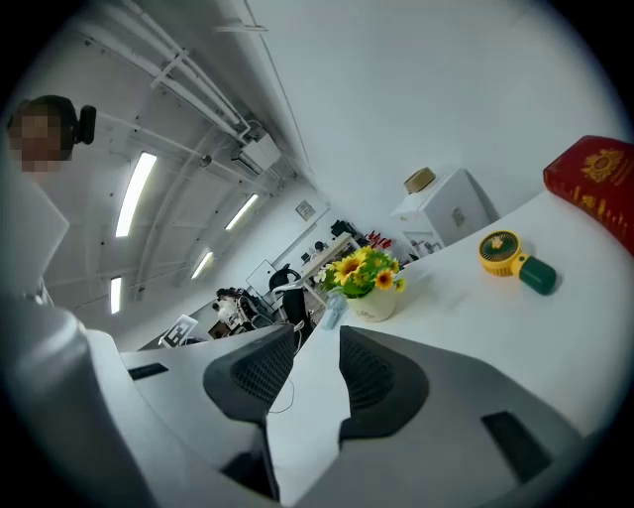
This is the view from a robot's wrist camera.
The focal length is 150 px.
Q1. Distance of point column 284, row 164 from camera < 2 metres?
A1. no

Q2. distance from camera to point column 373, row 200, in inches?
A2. 61.2 inches

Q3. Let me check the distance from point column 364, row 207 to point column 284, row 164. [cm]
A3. 314.6 centimetres

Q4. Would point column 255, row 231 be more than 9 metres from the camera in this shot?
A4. no

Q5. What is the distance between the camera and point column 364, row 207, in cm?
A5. 203.7 centimetres

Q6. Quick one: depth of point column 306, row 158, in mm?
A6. 2448 millimetres

